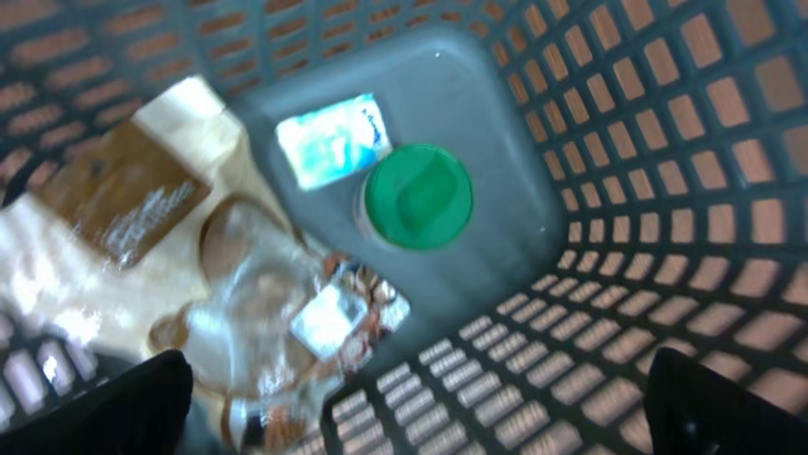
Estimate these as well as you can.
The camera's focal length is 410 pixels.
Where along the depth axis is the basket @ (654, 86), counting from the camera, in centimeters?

23.9 centimeters

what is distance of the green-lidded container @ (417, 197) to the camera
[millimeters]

247 millimeters

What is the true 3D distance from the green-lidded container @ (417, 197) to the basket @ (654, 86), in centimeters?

15.4 centimeters

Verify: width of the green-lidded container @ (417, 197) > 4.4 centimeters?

yes

